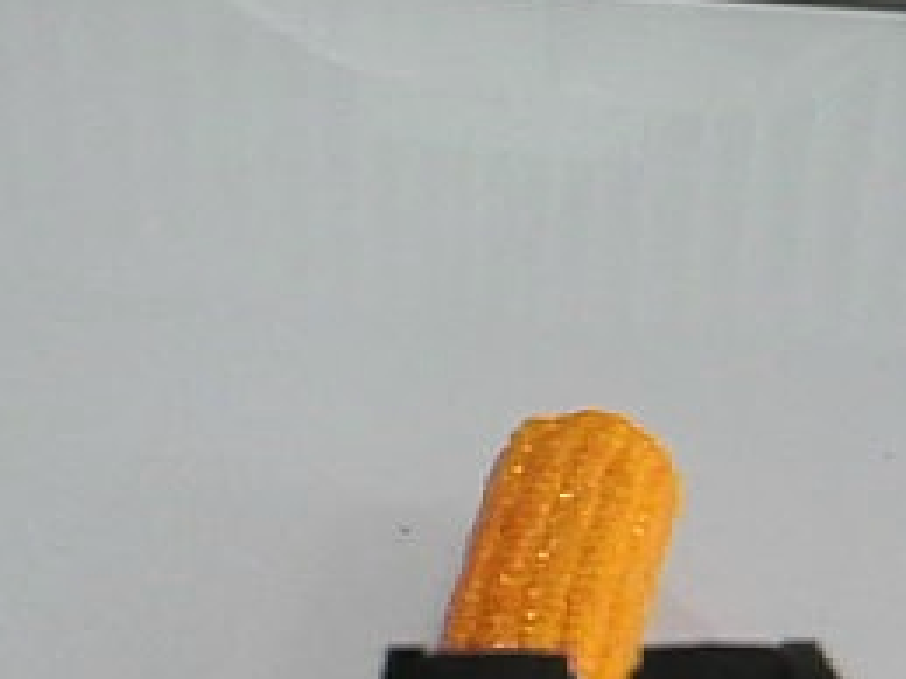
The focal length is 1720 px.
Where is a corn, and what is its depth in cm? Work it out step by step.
Pixel: (564, 533)
Endpoints: (465, 545), (656, 603)
Size in the image = sqrt((656 - 465)^2 + (603 - 545)^2) = 200 px
True size ≈ 4.5 cm
Distance = focal length * true size / size in the image = 1720 * 4.5 / 200 = 38.7 cm
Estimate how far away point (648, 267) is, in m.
0.598
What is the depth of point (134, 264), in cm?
57.4
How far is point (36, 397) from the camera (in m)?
0.494
